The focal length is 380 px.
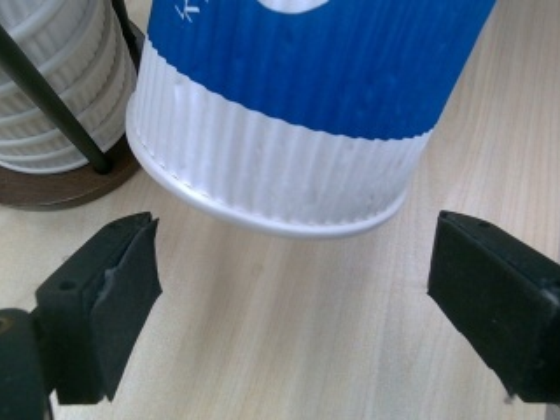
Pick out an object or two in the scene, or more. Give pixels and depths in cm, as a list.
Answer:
- cup [298,112]: 6.6 cm

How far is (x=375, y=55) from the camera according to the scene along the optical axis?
2.44 inches

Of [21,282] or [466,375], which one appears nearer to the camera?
[21,282]

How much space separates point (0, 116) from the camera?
0.111m

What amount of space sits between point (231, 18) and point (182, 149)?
0.027m

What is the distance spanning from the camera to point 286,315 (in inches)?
6.85

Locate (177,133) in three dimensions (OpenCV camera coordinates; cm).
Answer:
(-2.0, -1.5, 7.4)

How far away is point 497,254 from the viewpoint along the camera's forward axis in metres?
0.069

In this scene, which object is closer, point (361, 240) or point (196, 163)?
point (196, 163)

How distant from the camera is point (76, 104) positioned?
12.4cm

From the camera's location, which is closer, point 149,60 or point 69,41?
point 149,60

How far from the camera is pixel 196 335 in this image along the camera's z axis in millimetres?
165

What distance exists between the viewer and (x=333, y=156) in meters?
0.072

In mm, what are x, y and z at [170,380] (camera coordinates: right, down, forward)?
(-47, 73, 159)

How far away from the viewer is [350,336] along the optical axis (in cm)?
17.7

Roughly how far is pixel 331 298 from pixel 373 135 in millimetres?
122

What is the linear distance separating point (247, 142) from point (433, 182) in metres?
0.160

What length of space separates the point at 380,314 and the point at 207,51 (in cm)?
15.3
